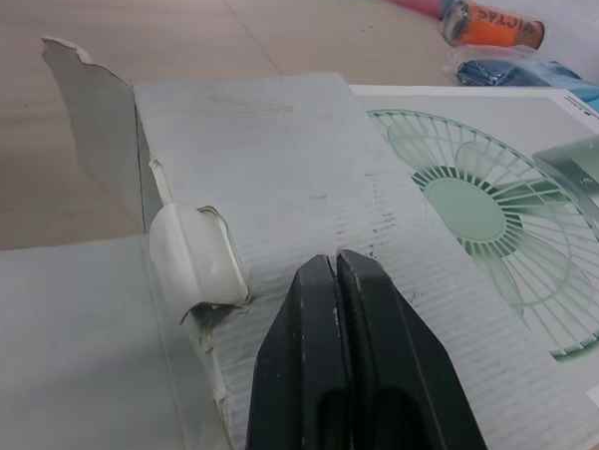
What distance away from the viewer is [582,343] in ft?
0.36

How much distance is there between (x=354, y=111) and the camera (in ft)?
0.49

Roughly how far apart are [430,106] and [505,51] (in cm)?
37.9

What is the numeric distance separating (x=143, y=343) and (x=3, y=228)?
3.31 inches

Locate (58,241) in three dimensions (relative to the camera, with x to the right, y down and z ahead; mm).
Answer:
(-107, 8, 172)

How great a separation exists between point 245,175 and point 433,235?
0.06 meters

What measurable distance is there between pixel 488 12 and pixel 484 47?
0.130 feet

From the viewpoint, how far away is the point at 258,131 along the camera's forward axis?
129 millimetres

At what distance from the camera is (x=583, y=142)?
18.7 cm

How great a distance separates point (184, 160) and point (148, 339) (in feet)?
0.26

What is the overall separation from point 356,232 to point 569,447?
0.228ft

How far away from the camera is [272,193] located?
0.372 feet

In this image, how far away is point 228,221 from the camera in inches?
4.03

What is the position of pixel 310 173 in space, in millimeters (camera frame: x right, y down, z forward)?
(3, -16, 123)

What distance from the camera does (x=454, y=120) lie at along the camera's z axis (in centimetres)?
17.1

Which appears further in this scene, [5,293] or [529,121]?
[529,121]

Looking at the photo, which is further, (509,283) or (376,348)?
(509,283)

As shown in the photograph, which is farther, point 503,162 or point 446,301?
point 503,162

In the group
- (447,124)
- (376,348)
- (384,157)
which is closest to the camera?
(376,348)

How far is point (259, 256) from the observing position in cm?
10.0

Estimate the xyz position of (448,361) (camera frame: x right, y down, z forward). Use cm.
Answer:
(2.5, 2.3, 6.6)

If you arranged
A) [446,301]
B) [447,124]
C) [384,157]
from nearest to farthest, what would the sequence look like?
[446,301]
[384,157]
[447,124]

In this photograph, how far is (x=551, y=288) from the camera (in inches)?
4.74
